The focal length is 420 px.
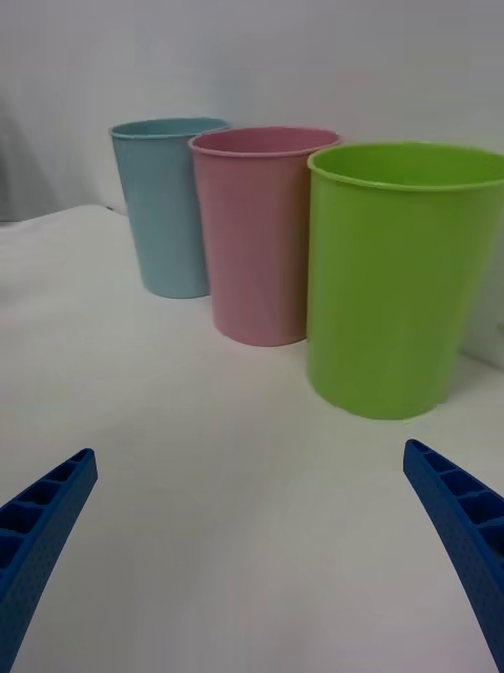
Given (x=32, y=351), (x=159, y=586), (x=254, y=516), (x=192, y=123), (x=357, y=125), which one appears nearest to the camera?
(x=159, y=586)

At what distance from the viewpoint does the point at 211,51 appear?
560mm

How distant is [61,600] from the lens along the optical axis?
0.275m

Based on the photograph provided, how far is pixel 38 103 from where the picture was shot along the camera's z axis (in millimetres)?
1007

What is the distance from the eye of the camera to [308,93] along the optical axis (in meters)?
0.486

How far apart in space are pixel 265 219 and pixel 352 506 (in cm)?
27.2

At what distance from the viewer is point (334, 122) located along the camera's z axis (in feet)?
1.568

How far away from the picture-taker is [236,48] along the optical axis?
0.531m

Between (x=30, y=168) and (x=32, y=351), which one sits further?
(x=30, y=168)

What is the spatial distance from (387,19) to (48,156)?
98.5 cm

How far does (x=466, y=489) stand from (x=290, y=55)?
52.4 centimetres

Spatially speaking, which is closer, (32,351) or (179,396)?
(179,396)

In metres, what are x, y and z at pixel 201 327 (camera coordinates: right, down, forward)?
(-0.061, -0.016, 0.543)

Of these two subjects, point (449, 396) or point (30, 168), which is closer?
point (449, 396)

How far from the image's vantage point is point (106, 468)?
0.363 m

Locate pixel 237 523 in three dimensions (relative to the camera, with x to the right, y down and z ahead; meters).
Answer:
(-0.008, 0.141, 0.315)

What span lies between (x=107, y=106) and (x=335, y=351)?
723mm

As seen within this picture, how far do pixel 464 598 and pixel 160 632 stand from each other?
0.647 feet

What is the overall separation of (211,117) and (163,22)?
153mm

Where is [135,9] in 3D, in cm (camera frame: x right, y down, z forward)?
(-17.3, -51.0, 63.1)

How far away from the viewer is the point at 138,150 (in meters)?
0.488

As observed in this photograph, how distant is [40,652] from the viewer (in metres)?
0.251

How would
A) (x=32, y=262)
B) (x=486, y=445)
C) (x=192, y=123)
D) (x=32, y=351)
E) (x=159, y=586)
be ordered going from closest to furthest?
(x=159, y=586), (x=486, y=445), (x=32, y=351), (x=192, y=123), (x=32, y=262)
